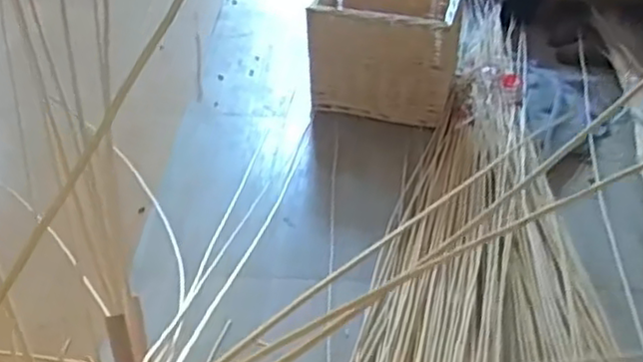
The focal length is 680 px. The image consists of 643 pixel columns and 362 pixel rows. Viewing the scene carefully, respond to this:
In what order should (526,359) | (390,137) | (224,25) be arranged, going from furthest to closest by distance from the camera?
(224,25)
(390,137)
(526,359)

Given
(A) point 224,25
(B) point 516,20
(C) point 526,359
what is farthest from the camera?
(A) point 224,25

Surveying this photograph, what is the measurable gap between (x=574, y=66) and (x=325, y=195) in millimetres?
810

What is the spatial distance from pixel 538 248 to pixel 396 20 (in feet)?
1.92

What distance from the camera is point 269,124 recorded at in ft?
5.63

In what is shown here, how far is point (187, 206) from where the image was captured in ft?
4.64

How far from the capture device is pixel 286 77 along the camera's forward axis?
188.8 centimetres

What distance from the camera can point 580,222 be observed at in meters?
1.39

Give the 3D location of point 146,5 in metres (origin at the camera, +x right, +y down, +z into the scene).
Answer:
(-0.536, -0.538, 2.071)

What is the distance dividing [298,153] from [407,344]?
614mm

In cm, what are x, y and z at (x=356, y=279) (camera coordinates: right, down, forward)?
(6.6, 18.6, 129.3)

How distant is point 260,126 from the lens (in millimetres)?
1706

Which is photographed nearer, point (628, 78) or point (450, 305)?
point (450, 305)

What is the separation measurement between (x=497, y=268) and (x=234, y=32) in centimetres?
117.5

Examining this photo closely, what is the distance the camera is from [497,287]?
1247mm

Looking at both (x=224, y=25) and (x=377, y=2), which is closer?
(x=377, y=2)

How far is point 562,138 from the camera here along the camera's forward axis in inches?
61.59

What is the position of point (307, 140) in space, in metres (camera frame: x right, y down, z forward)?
(-0.036, -0.100, 1.667)

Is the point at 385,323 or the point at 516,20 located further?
the point at 516,20

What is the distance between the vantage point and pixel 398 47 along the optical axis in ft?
5.08

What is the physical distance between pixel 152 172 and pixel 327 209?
396 mm

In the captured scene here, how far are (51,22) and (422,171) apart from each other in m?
1.22

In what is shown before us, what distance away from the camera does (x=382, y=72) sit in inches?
63.17
